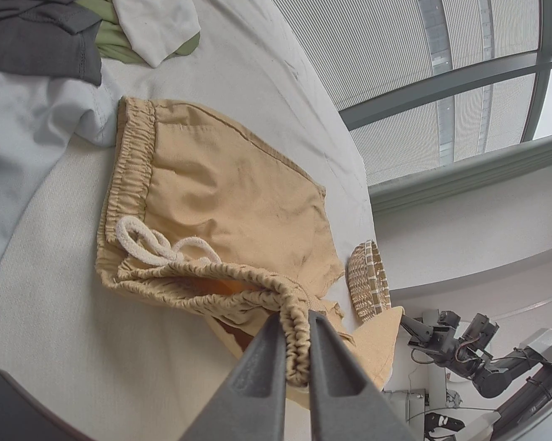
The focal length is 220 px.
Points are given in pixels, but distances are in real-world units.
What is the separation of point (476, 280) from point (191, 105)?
2432 millimetres

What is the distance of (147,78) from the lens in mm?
189

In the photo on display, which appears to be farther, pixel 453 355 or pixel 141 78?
pixel 453 355

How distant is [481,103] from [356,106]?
92.2cm

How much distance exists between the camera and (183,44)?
21.9cm

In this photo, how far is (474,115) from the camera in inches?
41.76

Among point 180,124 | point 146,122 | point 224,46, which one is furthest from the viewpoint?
point 224,46

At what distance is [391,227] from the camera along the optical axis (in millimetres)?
1933

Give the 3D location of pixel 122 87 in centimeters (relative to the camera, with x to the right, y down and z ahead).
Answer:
(-15.1, -12.4, 16.2)

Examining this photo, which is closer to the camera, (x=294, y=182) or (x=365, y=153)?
(x=294, y=182)

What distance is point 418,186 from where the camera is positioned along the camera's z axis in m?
1.607

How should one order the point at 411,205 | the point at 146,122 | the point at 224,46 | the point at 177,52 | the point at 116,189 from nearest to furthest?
the point at 116,189 → the point at 146,122 → the point at 177,52 → the point at 224,46 → the point at 411,205

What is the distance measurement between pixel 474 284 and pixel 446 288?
30.5cm

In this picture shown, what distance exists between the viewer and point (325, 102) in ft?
3.031

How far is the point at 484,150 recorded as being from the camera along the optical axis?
4.225 ft

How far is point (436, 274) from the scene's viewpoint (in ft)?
5.212

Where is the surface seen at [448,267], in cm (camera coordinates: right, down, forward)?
(148.8, 43.8, 153.8)

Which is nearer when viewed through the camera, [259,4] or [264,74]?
[264,74]

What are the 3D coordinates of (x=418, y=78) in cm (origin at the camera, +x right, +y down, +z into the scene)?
(90.4, -89.7, 103.4)

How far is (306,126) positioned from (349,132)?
37.93 inches

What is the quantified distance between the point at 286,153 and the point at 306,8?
38.99 inches

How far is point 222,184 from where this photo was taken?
0.212 m

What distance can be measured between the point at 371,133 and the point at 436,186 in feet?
2.717
